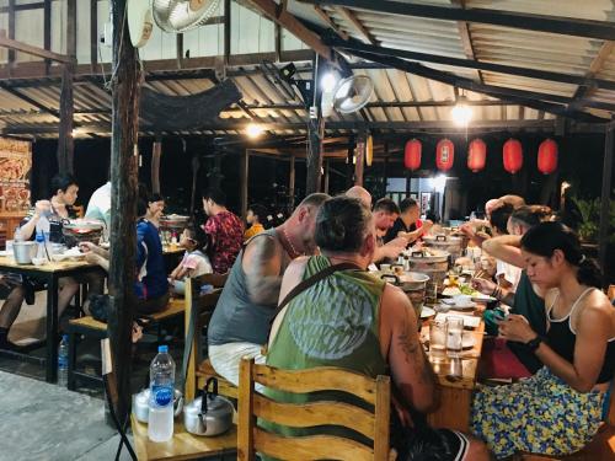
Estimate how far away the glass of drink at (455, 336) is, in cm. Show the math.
Edges: (455, 316), (453, 355)
Physical span ≈ 22.1 cm
Apparent span = √((455 − 453)² + (355 − 316)²) = 39 px
Focal length ≈ 510 px
Distance from the camera = focal length × physical span ÷ apparent span = 510 × 22.1 ÷ 39 = 289.0 cm
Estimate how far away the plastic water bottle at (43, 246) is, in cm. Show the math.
Edges: (39, 231), (45, 262)
Physical span ≈ 36.0 cm
Apparent span = √((45 − 39)² + (262 − 231)²) = 32 px
Distance from the camera = focal length × physical span ÷ apparent span = 510 × 36.0 ÷ 32 = 573.8 cm
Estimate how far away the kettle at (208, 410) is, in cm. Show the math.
Edges: (212, 376), (212, 436)
Physical span ≈ 34.6 cm
Apparent span = 436 − 376 = 60 px
Distance from the camera = focal length × physical span ÷ apparent span = 510 × 34.6 ÷ 60 = 294.1 cm
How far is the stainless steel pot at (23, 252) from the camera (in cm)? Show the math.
Edges: (12, 249), (37, 249)
Physical span ≈ 27.0 cm
Apparent span = 37 − 12 = 25 px
Distance from the camera = focal length × physical span ÷ apparent span = 510 × 27.0 ÷ 25 = 550.8 cm
